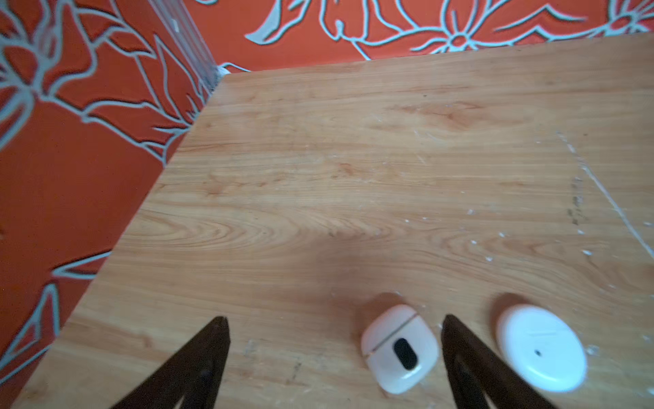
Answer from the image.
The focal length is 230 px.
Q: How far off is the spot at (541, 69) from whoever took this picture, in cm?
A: 33.3
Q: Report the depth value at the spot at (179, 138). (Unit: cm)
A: 46.0
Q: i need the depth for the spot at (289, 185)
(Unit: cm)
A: 29.9
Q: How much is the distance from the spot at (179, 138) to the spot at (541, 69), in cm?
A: 62.7
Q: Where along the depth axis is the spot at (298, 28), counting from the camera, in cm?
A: 42.9
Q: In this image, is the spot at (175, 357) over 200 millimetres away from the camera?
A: No.
